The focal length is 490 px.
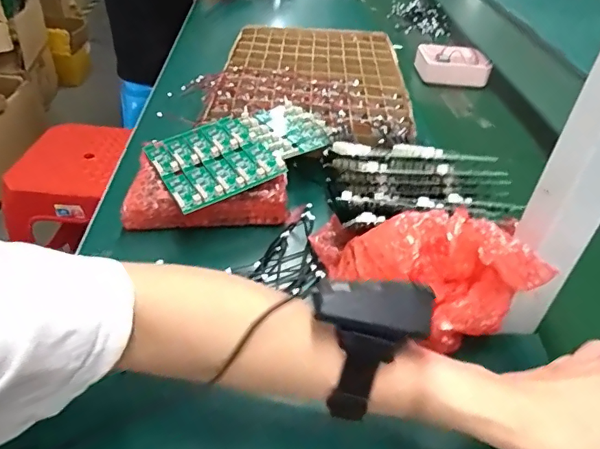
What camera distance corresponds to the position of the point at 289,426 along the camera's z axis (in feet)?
1.335

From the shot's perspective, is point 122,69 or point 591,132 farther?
point 122,69

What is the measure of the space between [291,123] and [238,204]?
0.521 ft

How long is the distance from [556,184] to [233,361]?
0.868 feet

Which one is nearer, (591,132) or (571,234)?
(591,132)

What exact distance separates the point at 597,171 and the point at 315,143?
32.6cm

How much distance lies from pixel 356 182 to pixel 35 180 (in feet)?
2.803

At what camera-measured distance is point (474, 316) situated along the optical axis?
39.6 cm

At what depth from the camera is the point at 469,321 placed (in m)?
0.396

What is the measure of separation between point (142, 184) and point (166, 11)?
34.80 inches

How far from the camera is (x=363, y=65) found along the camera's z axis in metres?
0.835

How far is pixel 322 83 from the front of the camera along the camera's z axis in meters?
0.760

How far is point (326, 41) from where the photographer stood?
2.953 ft

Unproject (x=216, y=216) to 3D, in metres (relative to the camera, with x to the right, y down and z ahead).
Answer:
(-0.092, -0.009, 0.531)

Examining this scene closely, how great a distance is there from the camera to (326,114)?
684mm

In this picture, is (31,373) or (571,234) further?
(571,234)

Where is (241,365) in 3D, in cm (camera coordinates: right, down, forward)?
(-3.6, 8.7, 30.0)

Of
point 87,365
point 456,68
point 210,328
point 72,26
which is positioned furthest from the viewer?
point 72,26

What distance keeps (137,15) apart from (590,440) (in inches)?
51.57

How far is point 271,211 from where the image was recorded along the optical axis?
0.534 m

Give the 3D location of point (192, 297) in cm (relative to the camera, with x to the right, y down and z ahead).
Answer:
(-7.0, 4.8, 31.6)

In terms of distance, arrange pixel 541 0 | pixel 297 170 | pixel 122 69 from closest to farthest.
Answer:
pixel 297 170
pixel 122 69
pixel 541 0

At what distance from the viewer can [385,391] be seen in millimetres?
296
